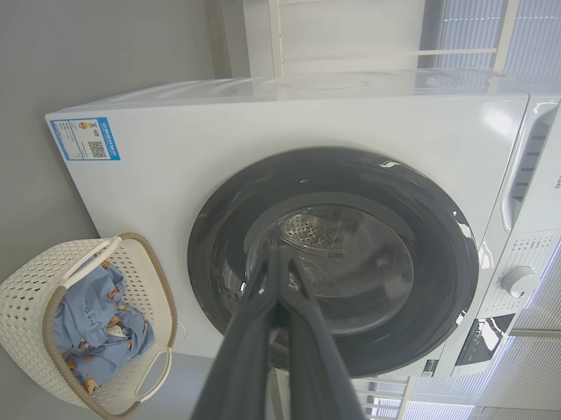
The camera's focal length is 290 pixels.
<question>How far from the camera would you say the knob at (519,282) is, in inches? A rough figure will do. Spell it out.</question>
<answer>Eighteen inches</answer>
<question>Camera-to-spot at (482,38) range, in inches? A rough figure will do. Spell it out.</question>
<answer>Forty-one inches</answer>
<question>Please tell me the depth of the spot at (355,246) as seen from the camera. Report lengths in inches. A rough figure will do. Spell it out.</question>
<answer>Twenty inches</answer>
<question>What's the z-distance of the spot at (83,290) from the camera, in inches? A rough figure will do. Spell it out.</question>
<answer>Eighteen inches</answer>
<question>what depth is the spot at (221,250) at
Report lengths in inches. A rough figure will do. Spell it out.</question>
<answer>Nineteen inches</answer>
